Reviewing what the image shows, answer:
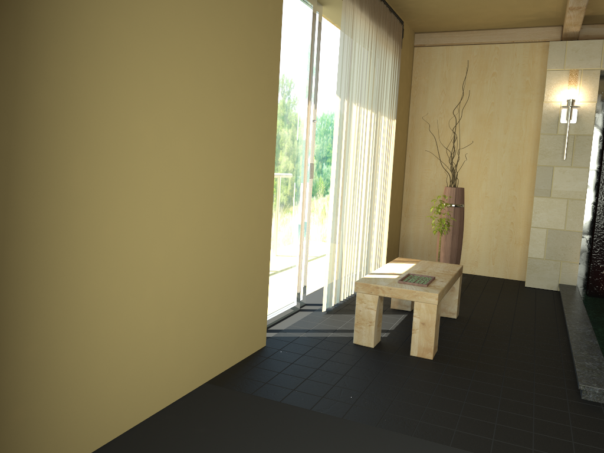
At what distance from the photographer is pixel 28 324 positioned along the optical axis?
1.65 metres

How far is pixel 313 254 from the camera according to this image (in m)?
6.56

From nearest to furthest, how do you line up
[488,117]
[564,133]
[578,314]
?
[578,314] < [564,133] < [488,117]

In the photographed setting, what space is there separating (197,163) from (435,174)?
4070 millimetres

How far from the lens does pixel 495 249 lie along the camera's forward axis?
225 inches

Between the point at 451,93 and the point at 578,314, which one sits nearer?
the point at 578,314

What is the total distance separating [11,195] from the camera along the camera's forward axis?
5.09ft

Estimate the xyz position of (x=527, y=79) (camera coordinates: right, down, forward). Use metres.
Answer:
(2.35, -1.46, 5.47)

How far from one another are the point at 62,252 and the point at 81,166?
0.97 ft

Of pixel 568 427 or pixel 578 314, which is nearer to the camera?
pixel 568 427

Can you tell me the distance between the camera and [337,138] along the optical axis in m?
3.85

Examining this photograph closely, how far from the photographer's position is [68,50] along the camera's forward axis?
66.4 inches

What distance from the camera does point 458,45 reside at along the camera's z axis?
5.75 m

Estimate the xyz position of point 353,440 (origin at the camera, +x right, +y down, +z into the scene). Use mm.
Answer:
(209, 908, 2140)

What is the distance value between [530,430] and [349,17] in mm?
2947

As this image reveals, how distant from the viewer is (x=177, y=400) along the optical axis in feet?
7.89

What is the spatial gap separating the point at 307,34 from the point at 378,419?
2.62 meters

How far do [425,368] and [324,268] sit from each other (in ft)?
9.13

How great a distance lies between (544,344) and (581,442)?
1.37 m

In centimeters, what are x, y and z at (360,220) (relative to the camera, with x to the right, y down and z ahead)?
(51, 2, 455)

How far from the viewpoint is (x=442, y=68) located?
19.1 feet

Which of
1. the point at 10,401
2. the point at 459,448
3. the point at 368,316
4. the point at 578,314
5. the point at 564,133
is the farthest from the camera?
the point at 564,133

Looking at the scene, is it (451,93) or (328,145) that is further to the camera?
(328,145)
